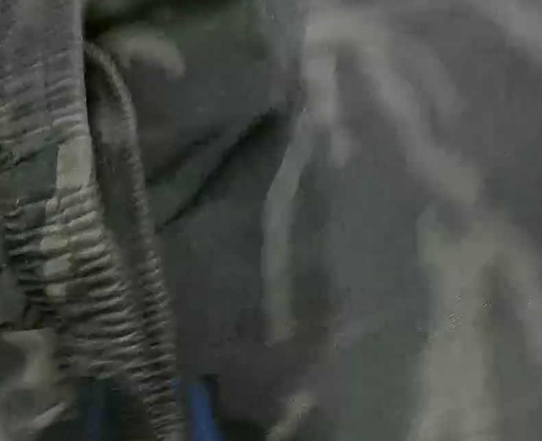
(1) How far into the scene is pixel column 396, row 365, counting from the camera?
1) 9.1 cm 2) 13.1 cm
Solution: 2
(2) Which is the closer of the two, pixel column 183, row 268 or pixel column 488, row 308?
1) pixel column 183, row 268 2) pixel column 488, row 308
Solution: 2
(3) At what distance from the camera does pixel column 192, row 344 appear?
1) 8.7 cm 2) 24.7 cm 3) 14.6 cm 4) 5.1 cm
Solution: 3
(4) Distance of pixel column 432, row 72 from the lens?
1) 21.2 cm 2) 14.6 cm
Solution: 2
